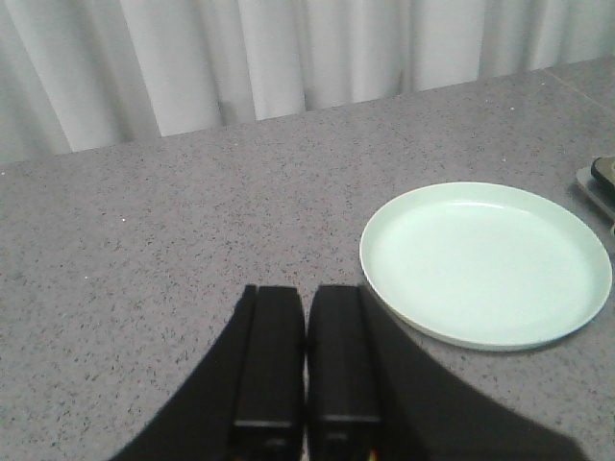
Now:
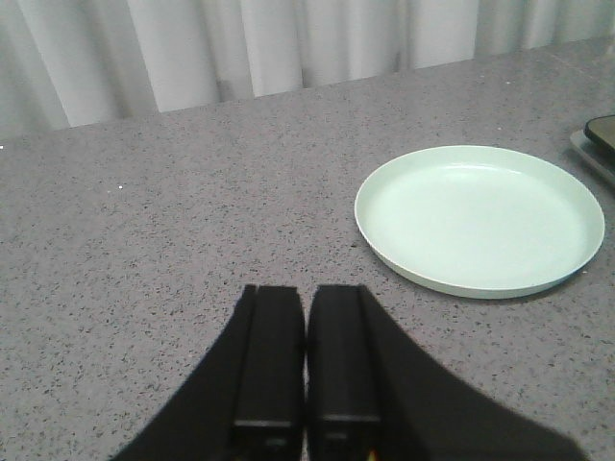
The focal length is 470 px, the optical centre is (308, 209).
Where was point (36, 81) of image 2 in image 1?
[37, 104]
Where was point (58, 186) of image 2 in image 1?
[60, 218]
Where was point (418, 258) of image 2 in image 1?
[424, 305]
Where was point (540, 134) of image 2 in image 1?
[545, 167]
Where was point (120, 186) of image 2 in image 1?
[123, 219]
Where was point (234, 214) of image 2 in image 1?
[238, 252]
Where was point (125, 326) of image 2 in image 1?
[129, 376]
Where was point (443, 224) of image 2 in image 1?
[449, 266]
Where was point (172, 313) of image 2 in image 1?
[177, 362]
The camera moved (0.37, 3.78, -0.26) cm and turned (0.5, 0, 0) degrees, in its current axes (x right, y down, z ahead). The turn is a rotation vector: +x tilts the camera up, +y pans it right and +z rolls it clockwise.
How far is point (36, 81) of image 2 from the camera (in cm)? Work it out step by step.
Match in image 1: (37, 104)
Lens distortion: small
With the camera's turn undone = (37, 104) rotated by (-0.5, 0, 0) degrees = (38, 108)
Disparity in y = 108 - 81 = 27 px
Pixels from centre = 108 - 209 = -101 px
Depth = (focal length · move down - pixels from centre · move ahead) / disparity = (470 · 3.78 - (-101) · (-0.26)) / 27 = (1776.6 - 26.26) / 27 = 1750.34 / 27 = 64.8 cm
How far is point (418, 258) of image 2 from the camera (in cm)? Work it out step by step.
Match in image 1: (424, 305)
Lens distortion: small
With the camera's turn undone = (424, 305) rotated by (-0.5, 0, 0) degrees = (424, 309)
Disparity in y = 309 - 258 = 51 px
Pixels from centre = 309 - 209 = 100 px
Depth = (focal length · move down - pixels from centre · move ahead) / disparity = (470 · 3.78 - 100 · (-0.26)) / 51 = (1776.6 - (-26)) / 51 = 1802.6 / 51 = 35.3 cm
